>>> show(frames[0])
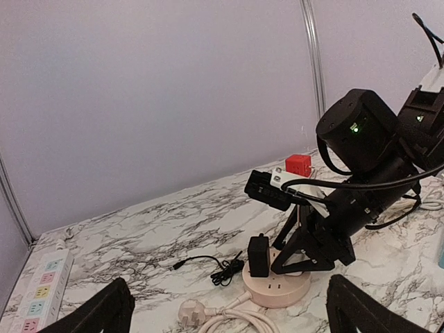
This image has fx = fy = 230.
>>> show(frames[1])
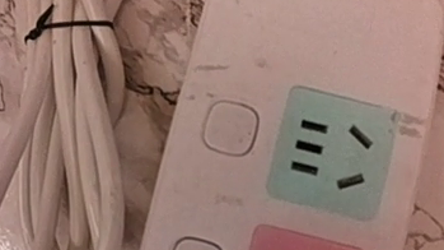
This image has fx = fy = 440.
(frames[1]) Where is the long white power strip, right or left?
right

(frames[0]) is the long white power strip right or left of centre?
left

